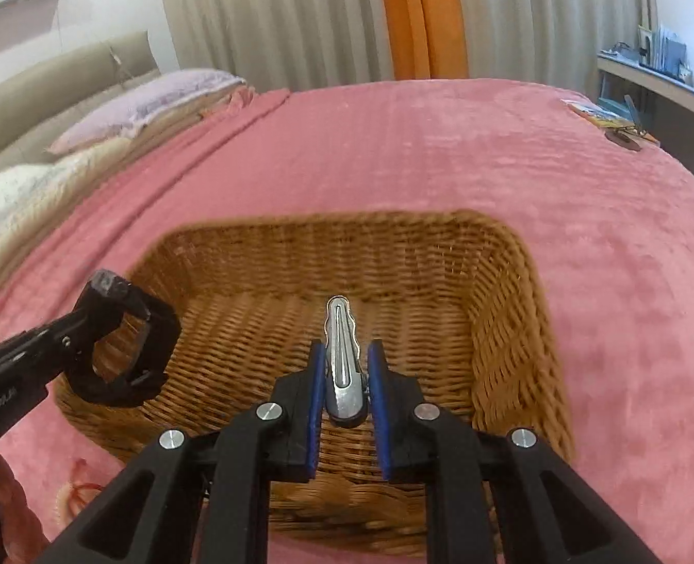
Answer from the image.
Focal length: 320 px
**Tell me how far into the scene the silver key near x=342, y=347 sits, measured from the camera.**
Close to 11.8 cm.

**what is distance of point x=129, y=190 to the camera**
The depth is 54.3 cm.

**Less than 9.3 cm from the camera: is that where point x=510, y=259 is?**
no

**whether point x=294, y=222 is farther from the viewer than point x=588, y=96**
no

